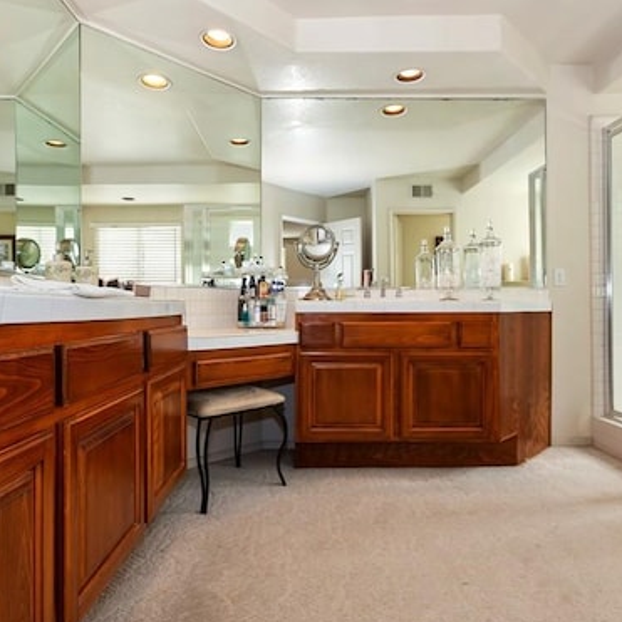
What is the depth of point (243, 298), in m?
2.533
